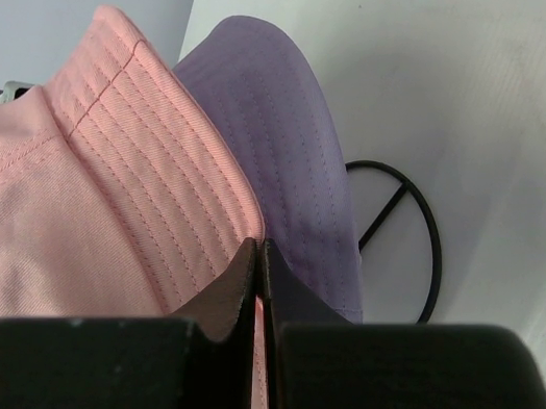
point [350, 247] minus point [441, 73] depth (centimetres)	-9.7
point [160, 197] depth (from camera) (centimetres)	15.4
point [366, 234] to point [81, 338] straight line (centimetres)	27.5
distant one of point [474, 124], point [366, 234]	point [366, 234]
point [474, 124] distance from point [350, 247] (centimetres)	13.2
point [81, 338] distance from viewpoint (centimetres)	3.4
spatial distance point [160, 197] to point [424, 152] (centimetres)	18.1
